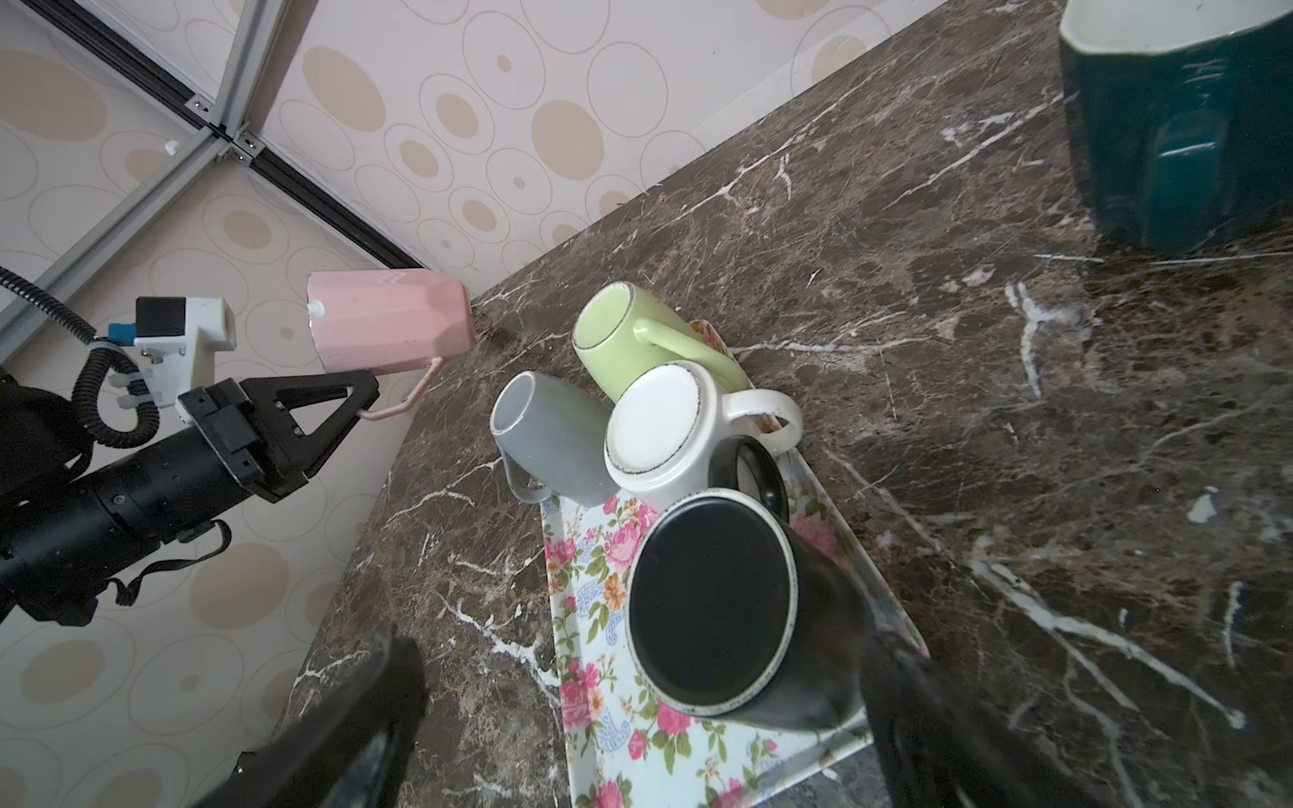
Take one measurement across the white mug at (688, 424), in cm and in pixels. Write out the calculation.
Actual size ≈ 9.8 cm
Opposite edges: (606, 464), (761, 389)
Size in the image = sqrt((761 - 606)^2 + (464 - 389)^2) = 172 px
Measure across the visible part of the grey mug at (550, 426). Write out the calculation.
Actual size ≈ 8.8 cm
Opposite edges: (544, 375), (558, 492)
Size in the image = sqrt((558 - 544)^2 + (492 - 375)^2) = 118 px
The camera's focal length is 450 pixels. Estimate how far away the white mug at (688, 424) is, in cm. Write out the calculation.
Distance from the camera = focal length * actual size / size in the image = 450 * 9.8 / 172 = 25.6 cm
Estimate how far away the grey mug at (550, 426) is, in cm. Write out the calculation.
Distance from the camera = focal length * actual size / size in the image = 450 * 8.8 / 118 = 33.6 cm
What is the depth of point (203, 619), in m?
0.589
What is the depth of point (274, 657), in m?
0.633
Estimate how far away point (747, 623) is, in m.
0.161
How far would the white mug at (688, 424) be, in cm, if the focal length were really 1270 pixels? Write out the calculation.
Distance from the camera = focal length * actual size / size in the image = 1270 * 9.8 / 172 = 72.4 cm
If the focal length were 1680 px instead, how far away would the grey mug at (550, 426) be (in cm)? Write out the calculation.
Distance from the camera = focal length * actual size / size in the image = 1680 * 8.8 / 118 = 125.3 cm
